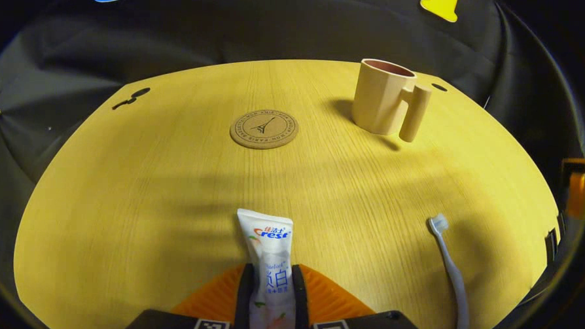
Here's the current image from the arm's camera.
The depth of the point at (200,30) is 412 mm.
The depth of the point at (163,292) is 117 mm.
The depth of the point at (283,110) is 326 mm.
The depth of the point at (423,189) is 212 mm.
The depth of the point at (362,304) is 78 mm.
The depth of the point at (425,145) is 273 mm.
